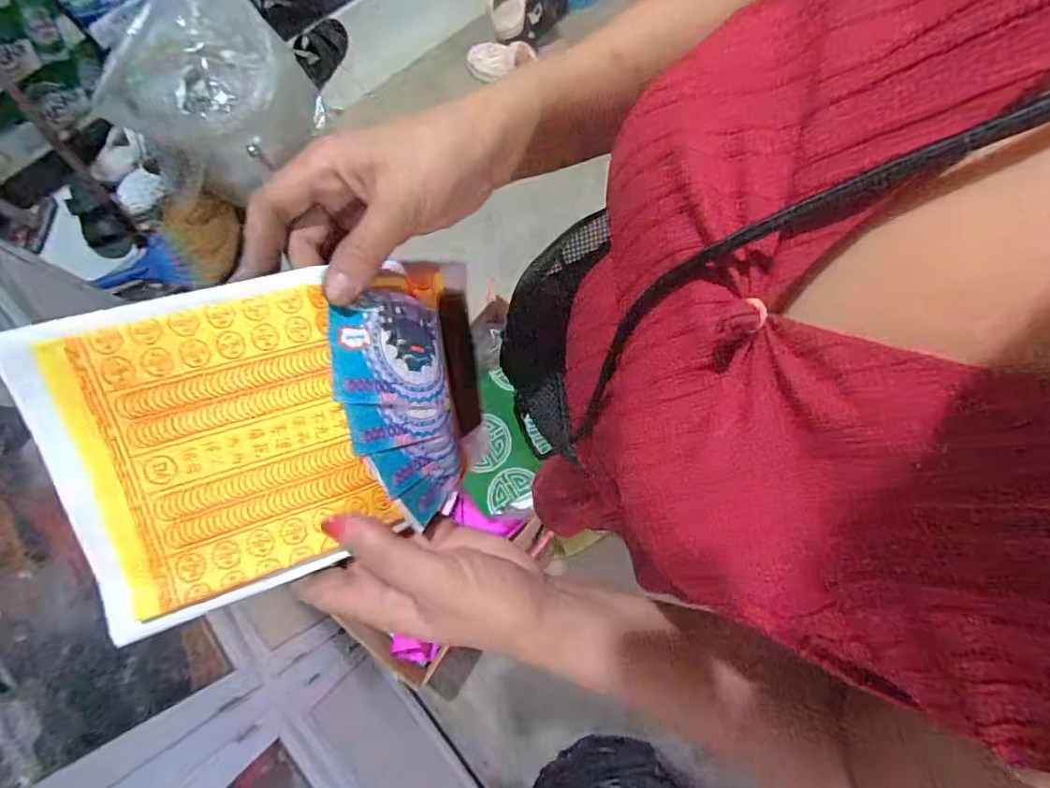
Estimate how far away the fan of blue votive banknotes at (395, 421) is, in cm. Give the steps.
Endpoints: (375, 288), (416, 527)
Actual span ≈ 13.0 cm
Apparent span = √((416 − 375)² + (527 − 288)²) = 242 px
Focal length ≈ 520 px
Distance from the camera = focal length × actual span ÷ apparent span = 520 × 13.0 ÷ 242 = 27.9 cm
